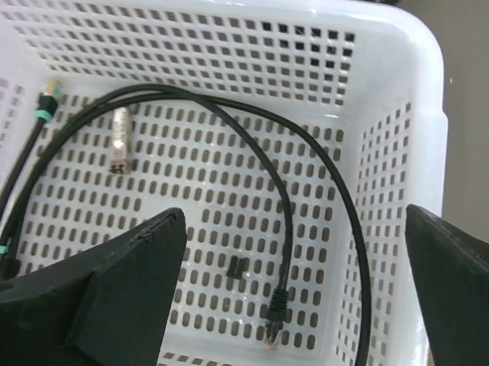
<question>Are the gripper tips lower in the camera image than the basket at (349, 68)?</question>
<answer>Yes.</answer>
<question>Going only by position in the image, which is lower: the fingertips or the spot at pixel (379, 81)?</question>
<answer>The fingertips are lower in the image.</answer>
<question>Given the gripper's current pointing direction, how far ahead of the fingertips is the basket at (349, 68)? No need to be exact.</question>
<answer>About 137 millimeters.</answer>
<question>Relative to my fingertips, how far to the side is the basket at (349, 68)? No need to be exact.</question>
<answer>Roughly 37 millimeters right for the basket at (349, 68).</answer>
